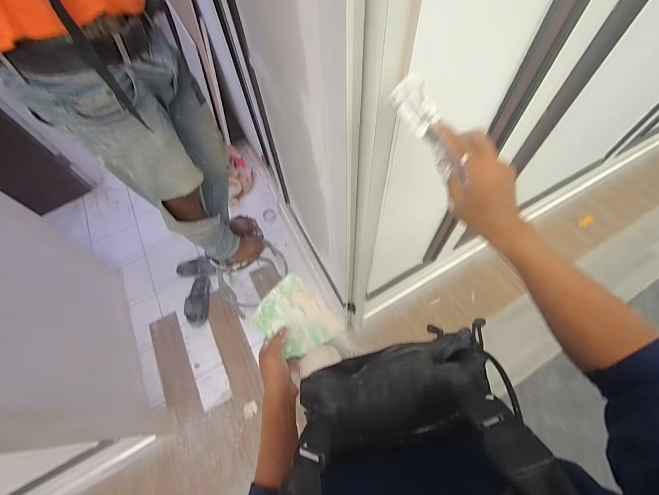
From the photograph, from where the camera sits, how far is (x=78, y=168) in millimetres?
2095

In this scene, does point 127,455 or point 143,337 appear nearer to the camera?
point 127,455

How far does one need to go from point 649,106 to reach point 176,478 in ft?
8.436

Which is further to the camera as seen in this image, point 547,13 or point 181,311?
point 181,311

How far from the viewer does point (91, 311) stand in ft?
4.547

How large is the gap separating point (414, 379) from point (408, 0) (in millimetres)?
424

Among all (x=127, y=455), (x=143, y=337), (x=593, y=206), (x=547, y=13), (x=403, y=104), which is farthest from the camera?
(x=593, y=206)

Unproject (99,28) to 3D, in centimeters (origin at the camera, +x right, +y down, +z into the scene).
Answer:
(-36.4, -34.5, 45.2)

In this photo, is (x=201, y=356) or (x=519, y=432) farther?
(x=201, y=356)

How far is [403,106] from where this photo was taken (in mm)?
342

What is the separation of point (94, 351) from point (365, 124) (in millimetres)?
1702

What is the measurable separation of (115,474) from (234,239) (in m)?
1.157

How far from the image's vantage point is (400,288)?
1274 mm

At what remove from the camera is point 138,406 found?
1.381 metres

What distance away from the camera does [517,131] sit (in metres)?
0.693

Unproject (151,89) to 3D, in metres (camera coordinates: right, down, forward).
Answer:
(-0.343, -0.305, 0.551)

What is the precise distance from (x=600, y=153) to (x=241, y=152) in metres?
2.168

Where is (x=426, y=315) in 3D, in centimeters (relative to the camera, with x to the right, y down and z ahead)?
(54.4, 38.0, 159.8)

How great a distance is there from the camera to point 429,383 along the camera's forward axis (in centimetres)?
32.0

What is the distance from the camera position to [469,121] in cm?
58.3

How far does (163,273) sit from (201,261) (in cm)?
28.6

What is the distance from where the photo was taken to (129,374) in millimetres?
1403

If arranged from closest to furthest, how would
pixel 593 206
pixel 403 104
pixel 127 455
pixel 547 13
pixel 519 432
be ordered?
pixel 519 432 → pixel 403 104 → pixel 547 13 → pixel 127 455 → pixel 593 206
